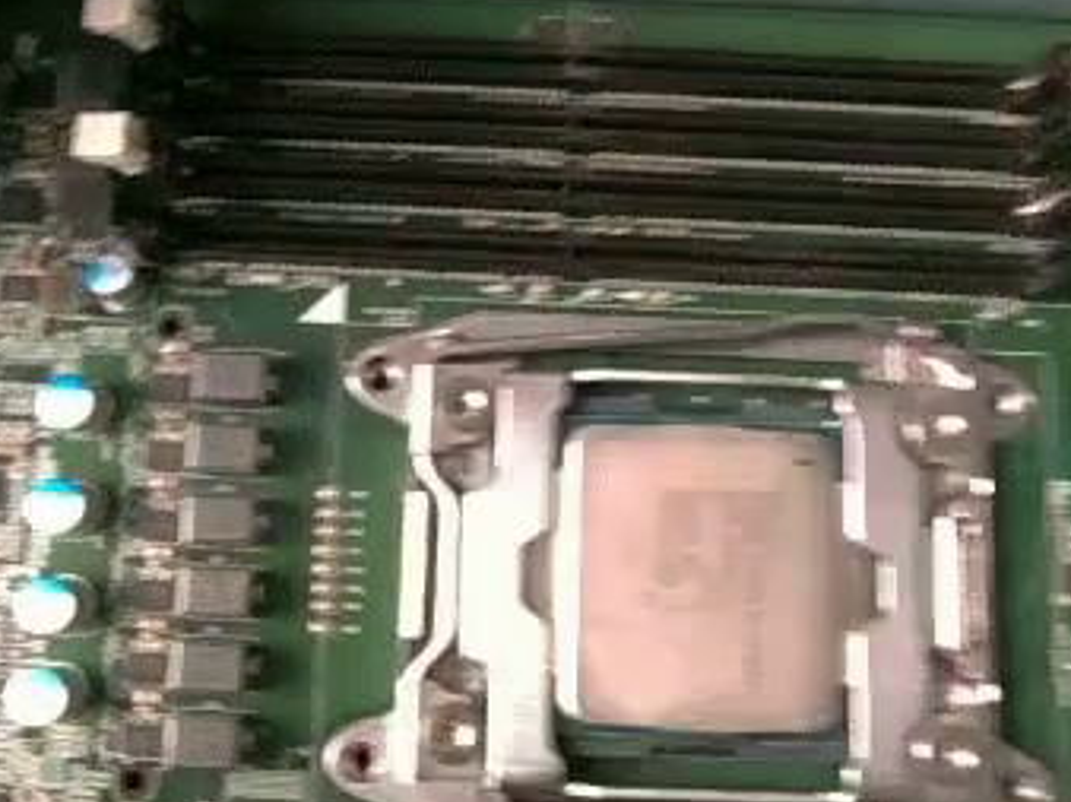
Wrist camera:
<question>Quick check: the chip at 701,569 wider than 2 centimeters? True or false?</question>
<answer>true</answer>
